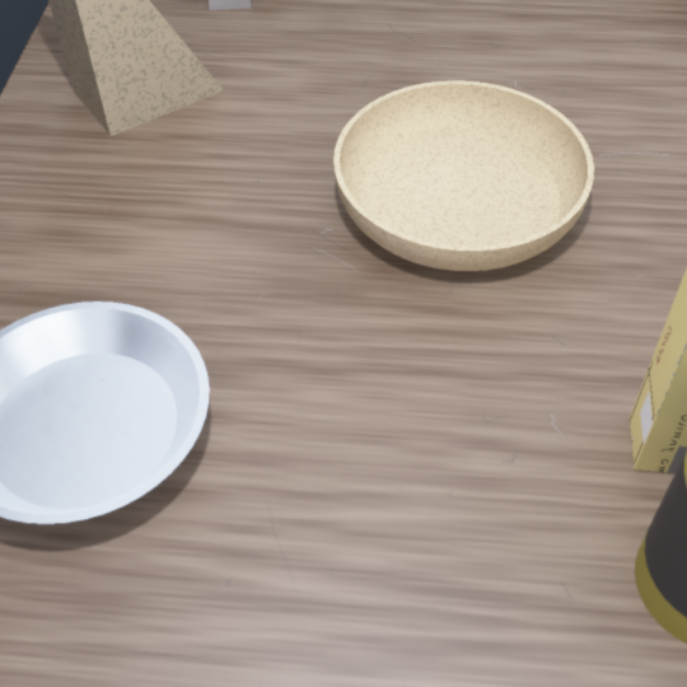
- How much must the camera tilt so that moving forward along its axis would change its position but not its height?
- approx. 51°
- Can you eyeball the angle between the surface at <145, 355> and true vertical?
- approx. 38°
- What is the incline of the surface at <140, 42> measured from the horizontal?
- approx. 90°
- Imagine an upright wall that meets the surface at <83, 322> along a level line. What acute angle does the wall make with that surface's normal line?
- approx. 56°
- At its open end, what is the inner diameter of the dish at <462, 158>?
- approx. 10.7 cm
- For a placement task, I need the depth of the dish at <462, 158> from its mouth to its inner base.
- approx. 2.0 cm
